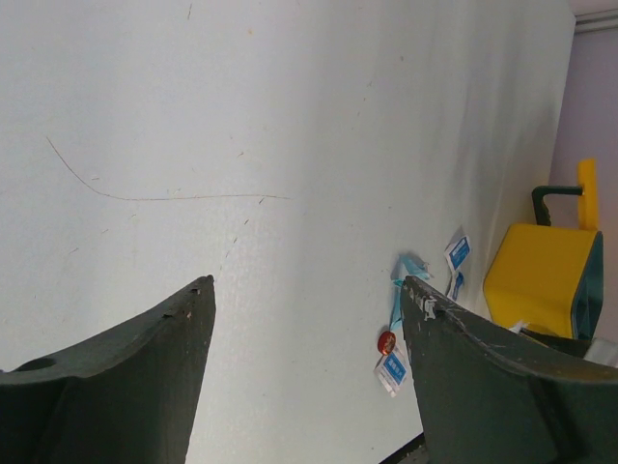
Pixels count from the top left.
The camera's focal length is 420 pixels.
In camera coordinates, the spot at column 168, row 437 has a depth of 3.9 in.
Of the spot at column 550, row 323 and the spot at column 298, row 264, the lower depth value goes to the spot at column 298, row 264.
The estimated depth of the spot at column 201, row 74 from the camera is 10.0 in.
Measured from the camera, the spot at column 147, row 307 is 10.0 in away.
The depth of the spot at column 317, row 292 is 14.4 in.
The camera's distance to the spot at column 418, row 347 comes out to 4.8 in.
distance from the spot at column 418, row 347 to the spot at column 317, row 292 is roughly 9.6 in
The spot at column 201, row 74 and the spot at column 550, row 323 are 23.3 in apart.
